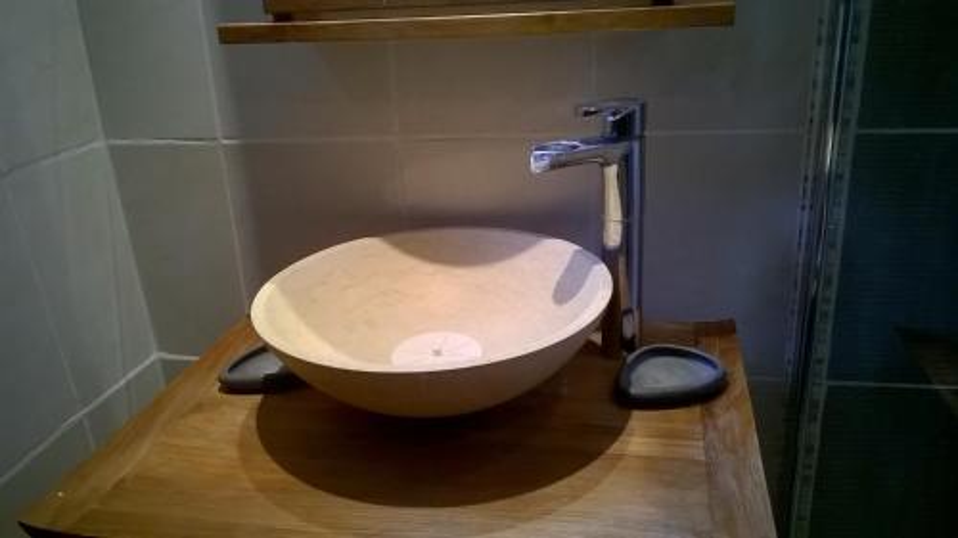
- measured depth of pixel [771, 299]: 1338 mm
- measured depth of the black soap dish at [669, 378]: 1157 mm
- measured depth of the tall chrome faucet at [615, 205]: 1183 mm
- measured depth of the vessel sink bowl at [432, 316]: 1265 mm
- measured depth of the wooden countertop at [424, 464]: 1064 mm
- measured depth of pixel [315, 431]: 1126 mm
